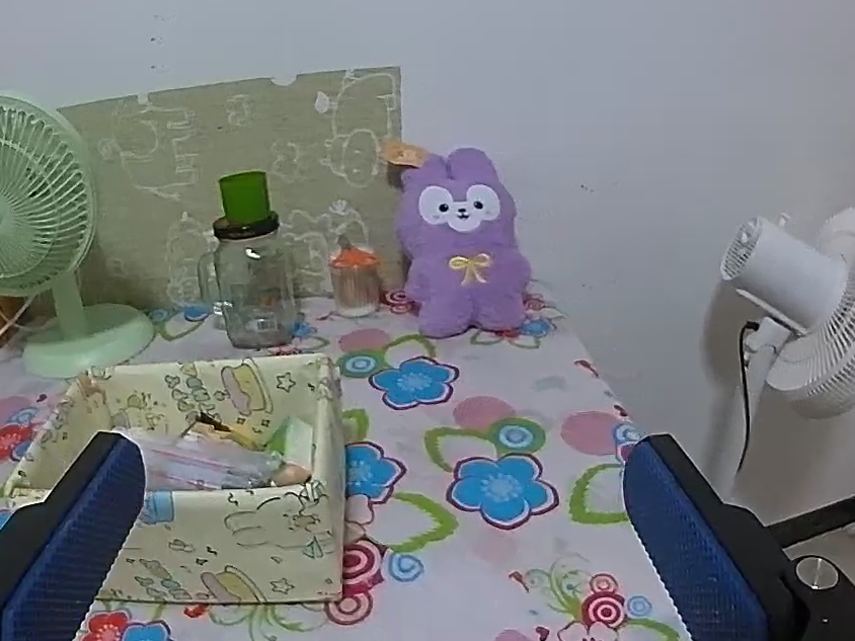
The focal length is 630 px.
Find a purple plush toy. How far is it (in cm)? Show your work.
Position in the image: (457, 216)
Opposite edges: (405, 251), (515, 235)
Apparent size = sqrt((515 - 405)**2 + (251 - 235)**2) = 111 px
True size ~ 12.4 cm
Depth = focal length * true size / apparent size = 630 * 12.4 / 111 = 70.4 cm
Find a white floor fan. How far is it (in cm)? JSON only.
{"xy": [840, 302], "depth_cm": 61.5}
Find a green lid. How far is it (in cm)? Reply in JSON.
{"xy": [243, 192], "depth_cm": 63.5}
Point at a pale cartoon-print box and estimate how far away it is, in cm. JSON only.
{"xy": [260, 545], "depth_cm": 31.7}
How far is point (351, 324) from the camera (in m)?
0.720
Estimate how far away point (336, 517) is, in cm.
34.2
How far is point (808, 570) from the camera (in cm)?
6.3
